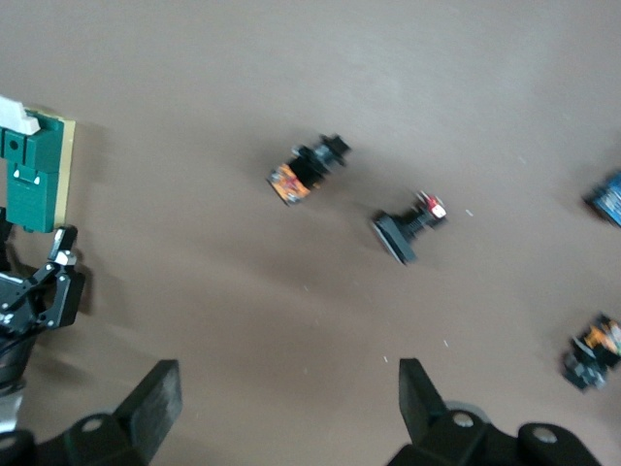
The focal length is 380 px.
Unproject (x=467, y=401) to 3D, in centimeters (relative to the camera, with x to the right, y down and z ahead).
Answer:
(17.5, 18.9, 42.2)

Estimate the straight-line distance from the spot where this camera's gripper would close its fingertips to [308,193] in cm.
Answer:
21.4

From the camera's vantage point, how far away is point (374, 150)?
0.357 metres

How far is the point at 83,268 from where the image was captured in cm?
43.1

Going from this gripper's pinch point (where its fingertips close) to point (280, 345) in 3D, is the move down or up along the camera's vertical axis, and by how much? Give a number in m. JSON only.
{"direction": "down", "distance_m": 0.067}

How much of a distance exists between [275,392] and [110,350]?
21.1 centimetres

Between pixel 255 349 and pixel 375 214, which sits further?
pixel 255 349

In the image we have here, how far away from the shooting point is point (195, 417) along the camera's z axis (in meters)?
0.474

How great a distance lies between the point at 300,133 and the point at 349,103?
0.177 ft

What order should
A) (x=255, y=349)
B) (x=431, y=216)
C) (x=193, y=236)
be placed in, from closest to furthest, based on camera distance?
(x=431, y=216) → (x=193, y=236) → (x=255, y=349)

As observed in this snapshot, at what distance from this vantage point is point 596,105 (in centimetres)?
32.5

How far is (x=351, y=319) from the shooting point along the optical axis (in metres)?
0.410

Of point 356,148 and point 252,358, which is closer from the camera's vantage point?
point 356,148

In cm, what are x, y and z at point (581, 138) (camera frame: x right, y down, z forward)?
(24.1, -8.6, 33.3)

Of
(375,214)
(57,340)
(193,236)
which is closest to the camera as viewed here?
(375,214)

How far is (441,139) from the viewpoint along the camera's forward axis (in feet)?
1.140

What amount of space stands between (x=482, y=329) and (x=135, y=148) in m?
0.409

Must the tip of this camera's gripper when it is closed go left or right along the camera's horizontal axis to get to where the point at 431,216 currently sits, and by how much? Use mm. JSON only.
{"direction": "right", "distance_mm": 121}

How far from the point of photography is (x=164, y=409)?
0.134 meters

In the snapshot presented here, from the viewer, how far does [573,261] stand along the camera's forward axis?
0.365 m

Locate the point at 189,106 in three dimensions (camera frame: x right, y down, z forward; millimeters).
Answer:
(-120, -125, 365)

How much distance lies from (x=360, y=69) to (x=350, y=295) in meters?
0.224

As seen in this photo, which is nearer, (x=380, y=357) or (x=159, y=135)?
(x=159, y=135)

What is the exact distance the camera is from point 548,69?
321 millimetres

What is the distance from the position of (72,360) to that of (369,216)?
41.4 cm

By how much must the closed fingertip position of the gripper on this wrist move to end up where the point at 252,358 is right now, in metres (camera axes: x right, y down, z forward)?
(-0.060, 0.086, 0.275)

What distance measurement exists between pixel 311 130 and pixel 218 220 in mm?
135
